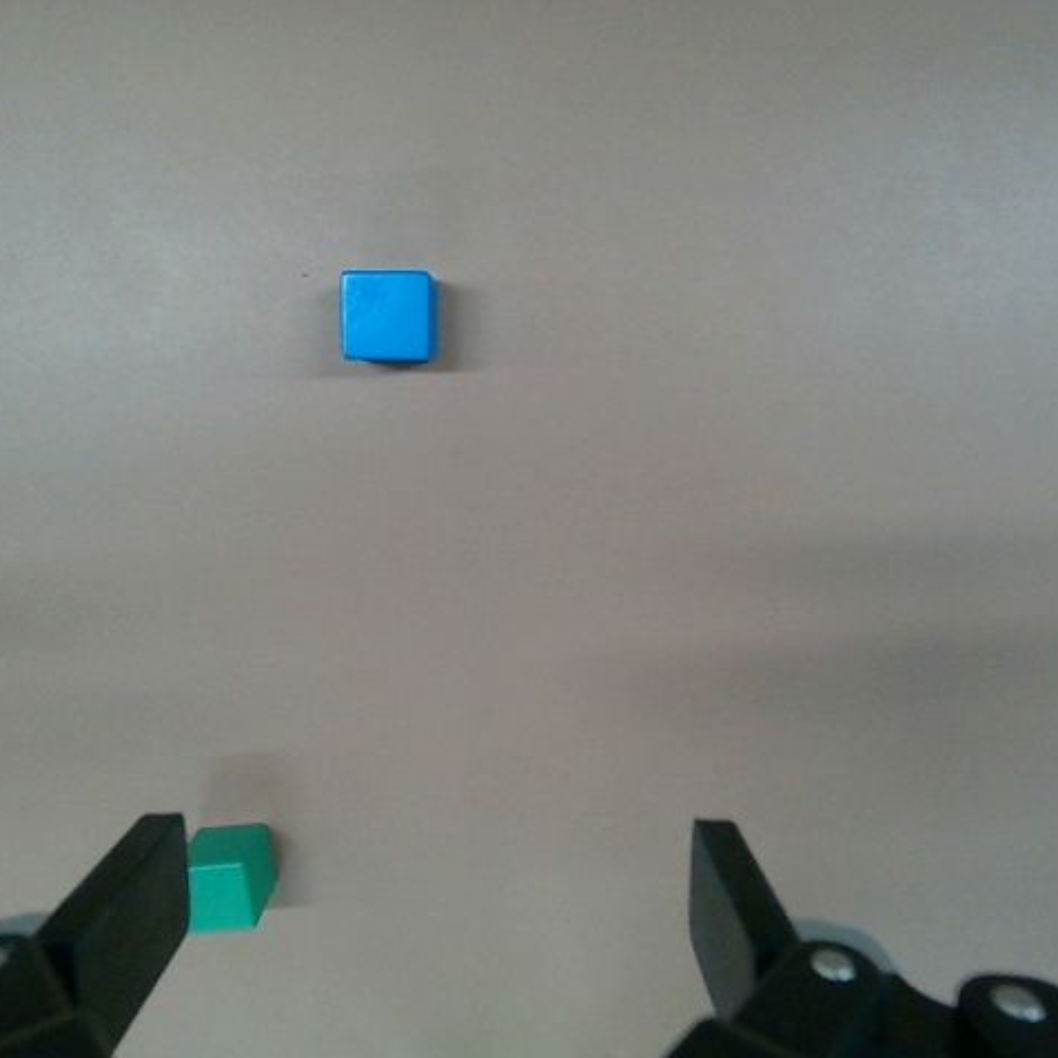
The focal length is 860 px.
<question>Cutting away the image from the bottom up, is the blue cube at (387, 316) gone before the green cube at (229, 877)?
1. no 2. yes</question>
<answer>1</answer>
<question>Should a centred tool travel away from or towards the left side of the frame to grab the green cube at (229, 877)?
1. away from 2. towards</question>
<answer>2</answer>
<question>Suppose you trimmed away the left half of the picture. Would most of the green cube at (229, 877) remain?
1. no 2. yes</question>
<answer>1</answer>
